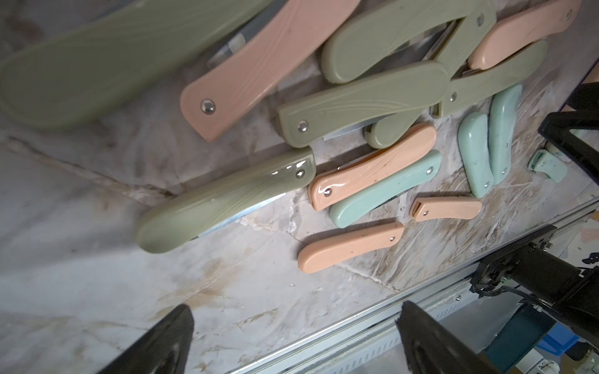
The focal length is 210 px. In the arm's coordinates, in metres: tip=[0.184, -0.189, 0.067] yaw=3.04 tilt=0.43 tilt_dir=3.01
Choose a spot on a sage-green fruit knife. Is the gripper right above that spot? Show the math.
Sage-green fruit knife: at (198, 212)
Going straight down, the gripper lands at: (261, 238)
Gap right in the image ≈ -0.032 m
Gap up in the image ≈ 0.033 m
Image right, in the arm's axes = (cos(yaw), sin(yaw)) = (cos(3.04), sin(3.04)) = (-0.995, 0.101)
Image up, in the arm's axes = (-sin(yaw), cos(yaw)) = (-0.101, -0.995)
Move = gap right * image right + gap up * image up = -0.032 * (-0.995, 0.101) + 0.033 * (-0.101, -0.995) = (0.029, -0.036) m
New position = tip + move = (0.184, -0.189) + (0.029, -0.036) = (0.213, -0.225) m
Distance to move = sqrt(0.029^2 + (-0.036)^2) = 0.046 m
Lined up (within 0.02 m)? 0.046 >= 0.02, so no
